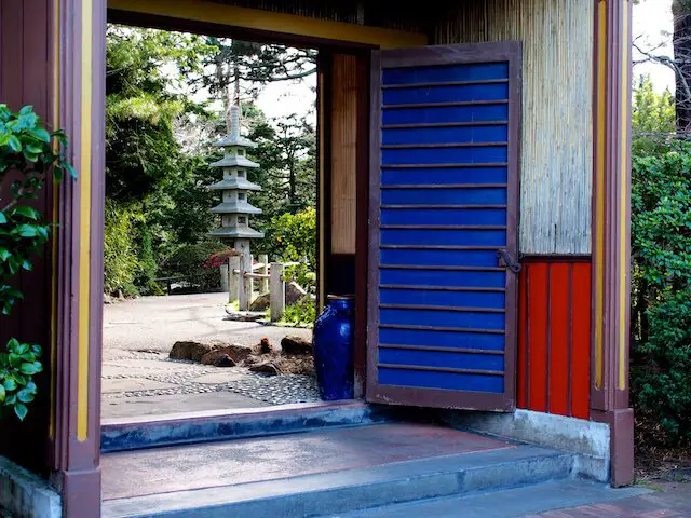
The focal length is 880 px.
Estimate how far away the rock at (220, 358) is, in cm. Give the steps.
Edge pixels: (202, 357), (236, 363)
Physical size ≈ 34.8 cm
Size in pixels = sqrt((236 - 202)^2 + (363 - 357)^2) = 35 px
Distance from the camera = focal length * physical size / size in pixels = 880 * 34.8 / 35 = 875.0 cm
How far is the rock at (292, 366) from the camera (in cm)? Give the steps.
Edge pixels: (274, 363), (313, 363)
Physical size ≈ 36.4 cm
Size in pixels = 313 - 274 = 39 px
Distance from the camera = focal length * physical size / size in pixels = 880 * 36.4 / 39 = 821.3 cm
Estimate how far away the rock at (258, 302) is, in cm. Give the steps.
Edge pixels: (250, 304), (269, 304)
Physical size ≈ 32.5 cm
Size in pixels = 269 - 250 = 19 px
Distance from the camera = focal length * physical size / size in pixels = 880 * 32.5 / 19 = 1505.3 cm
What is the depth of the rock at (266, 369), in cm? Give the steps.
Edge pixels: (248, 368), (280, 371)
Physical size ≈ 28.3 cm
Size in pixels = sqrt((280 - 248)^2 + (371 - 368)^2) = 32 px
Distance from the camera = focal length * physical size / size in pixels = 880 * 28.3 / 32 = 778.2 cm
